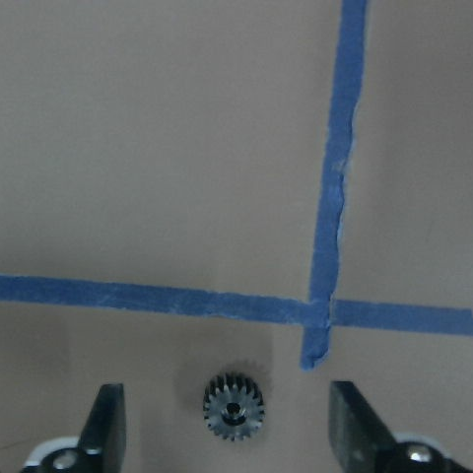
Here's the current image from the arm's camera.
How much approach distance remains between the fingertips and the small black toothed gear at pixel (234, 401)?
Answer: around 0.2 in
